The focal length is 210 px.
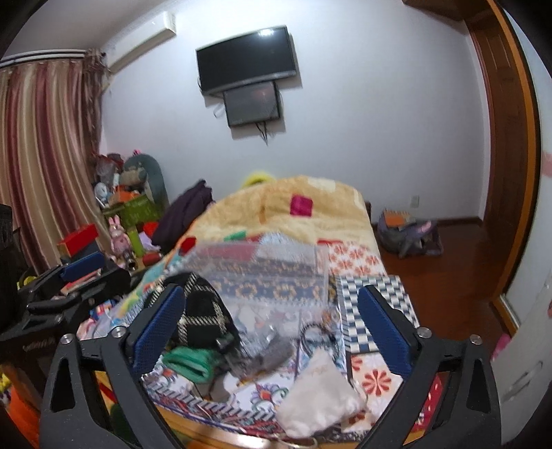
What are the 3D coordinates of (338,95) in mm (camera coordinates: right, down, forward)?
(491, -954, 1254)

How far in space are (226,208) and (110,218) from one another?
31.64 inches

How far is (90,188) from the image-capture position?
1.45 metres

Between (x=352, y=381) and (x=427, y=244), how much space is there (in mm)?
1397

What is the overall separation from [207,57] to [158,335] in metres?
1.81

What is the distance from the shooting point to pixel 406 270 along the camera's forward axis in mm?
1124

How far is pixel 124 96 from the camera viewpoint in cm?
146.6

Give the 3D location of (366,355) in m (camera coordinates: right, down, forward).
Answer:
(0.133, 0.172, 0.232)

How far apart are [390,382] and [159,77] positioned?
88.66 inches

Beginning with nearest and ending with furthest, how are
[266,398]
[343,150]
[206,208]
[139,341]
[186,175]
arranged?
1. [139,341]
2. [266,398]
3. [206,208]
4. [343,150]
5. [186,175]

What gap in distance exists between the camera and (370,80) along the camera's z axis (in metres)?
1.14

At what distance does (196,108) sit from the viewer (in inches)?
57.63

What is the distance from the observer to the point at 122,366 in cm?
4.6

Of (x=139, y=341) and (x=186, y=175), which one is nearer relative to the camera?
(x=139, y=341)

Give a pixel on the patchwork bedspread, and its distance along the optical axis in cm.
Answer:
(352,314), 30.8 cm

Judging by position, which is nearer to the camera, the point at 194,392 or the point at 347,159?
the point at 194,392

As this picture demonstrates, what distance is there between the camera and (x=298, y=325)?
286 mm

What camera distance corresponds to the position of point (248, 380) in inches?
8.67
